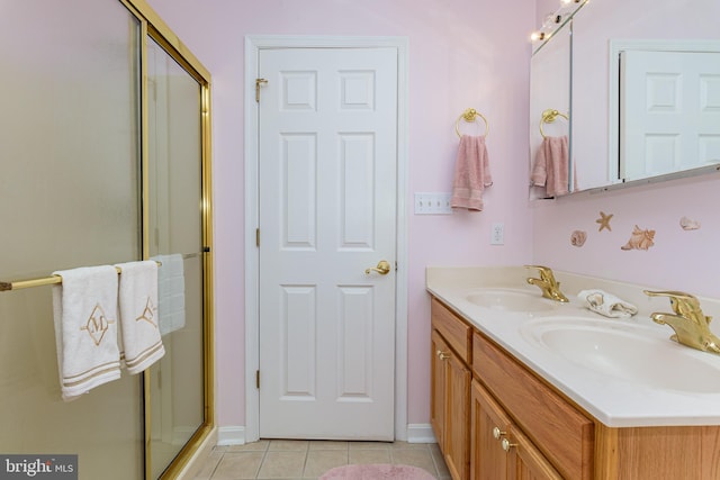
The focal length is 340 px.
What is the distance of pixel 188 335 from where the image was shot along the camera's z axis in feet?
5.44

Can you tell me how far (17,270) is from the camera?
84 centimetres

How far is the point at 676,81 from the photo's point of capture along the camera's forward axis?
1.02m

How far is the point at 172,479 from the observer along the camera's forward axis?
146cm

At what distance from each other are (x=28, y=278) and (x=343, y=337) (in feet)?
4.33

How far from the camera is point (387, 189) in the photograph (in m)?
1.84

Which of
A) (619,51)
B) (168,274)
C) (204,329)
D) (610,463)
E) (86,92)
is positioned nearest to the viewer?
(610,463)

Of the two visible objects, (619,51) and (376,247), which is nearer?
(619,51)

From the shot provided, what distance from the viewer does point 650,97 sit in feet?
3.60

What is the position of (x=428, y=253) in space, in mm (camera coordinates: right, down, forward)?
(379, 75, 1869)

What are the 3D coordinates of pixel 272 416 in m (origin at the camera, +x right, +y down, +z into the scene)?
(-0.48, 0.98, 1.86)

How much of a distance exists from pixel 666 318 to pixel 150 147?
5.87 feet

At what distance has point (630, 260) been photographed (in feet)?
4.11

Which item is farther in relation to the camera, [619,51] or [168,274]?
[168,274]

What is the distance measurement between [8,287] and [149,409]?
2.56ft

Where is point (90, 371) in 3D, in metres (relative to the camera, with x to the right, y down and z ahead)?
(-0.71, 0.35, 0.88)

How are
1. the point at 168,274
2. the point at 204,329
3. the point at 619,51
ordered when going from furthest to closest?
the point at 204,329, the point at 168,274, the point at 619,51

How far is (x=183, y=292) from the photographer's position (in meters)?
1.58

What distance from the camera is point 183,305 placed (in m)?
1.58

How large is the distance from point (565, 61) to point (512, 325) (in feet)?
4.26

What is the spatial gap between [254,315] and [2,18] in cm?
143

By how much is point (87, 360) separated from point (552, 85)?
82.7 inches
